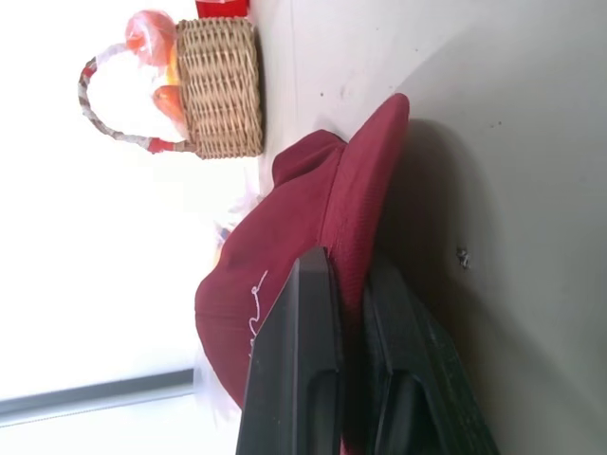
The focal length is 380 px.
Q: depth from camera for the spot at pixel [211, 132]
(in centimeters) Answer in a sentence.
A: The z-distance from the camera to the spot at pixel [211, 132] is 52.5 cm.
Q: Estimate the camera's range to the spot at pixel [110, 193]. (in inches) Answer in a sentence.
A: Relative to the camera, the spot at pixel [110, 193] sits at a depth of 31.8 in.
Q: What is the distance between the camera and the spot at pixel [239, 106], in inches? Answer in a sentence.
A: From where the picture was taken, the spot at pixel [239, 106] is about 20.0 in away.
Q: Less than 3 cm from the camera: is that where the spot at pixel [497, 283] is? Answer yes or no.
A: no
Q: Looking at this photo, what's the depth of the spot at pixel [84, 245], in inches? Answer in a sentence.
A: Measured from the camera, the spot at pixel [84, 245] is 33.3 in away.
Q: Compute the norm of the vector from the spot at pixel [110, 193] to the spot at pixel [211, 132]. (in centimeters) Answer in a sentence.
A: The distance from the spot at pixel [110, 193] to the spot at pixel [211, 132] is 40.6 cm.
